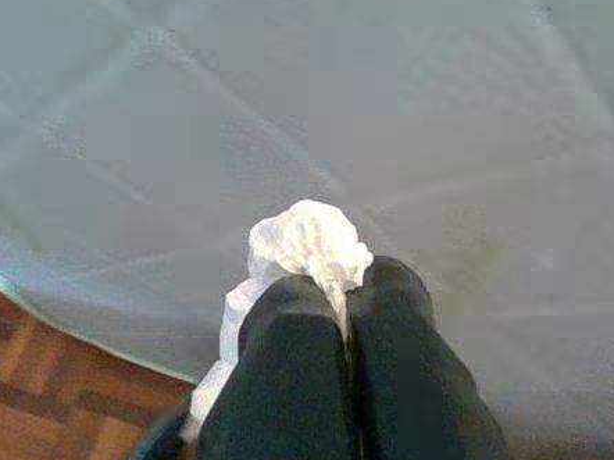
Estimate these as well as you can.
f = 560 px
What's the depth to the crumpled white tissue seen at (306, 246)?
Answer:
Approximately 4.1 inches
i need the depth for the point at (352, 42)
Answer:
Approximately 5.8 inches
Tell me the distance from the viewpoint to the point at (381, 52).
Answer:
Approximately 5.8 inches
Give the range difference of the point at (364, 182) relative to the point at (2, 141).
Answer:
Approximately -2.2 inches
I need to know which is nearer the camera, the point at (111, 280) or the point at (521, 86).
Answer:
The point at (521, 86)
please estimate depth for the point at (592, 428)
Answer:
Approximately 15.1 inches
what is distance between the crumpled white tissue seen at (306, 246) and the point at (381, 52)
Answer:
Approximately 2.7 inches
